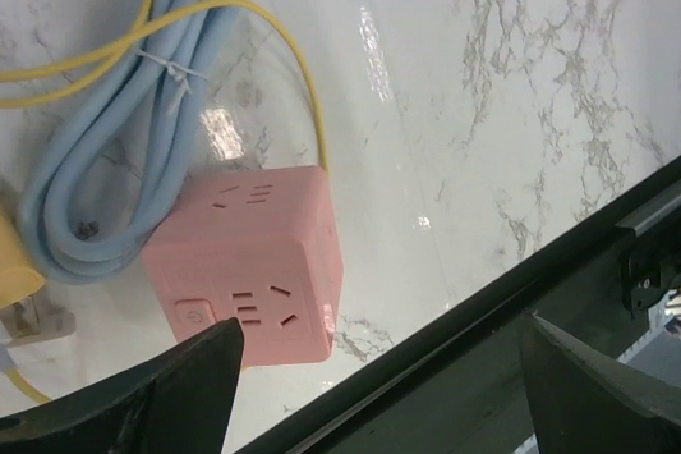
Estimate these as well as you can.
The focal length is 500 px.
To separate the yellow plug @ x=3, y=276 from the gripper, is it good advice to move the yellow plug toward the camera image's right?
no
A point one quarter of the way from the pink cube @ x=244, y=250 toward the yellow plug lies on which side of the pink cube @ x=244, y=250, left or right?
left
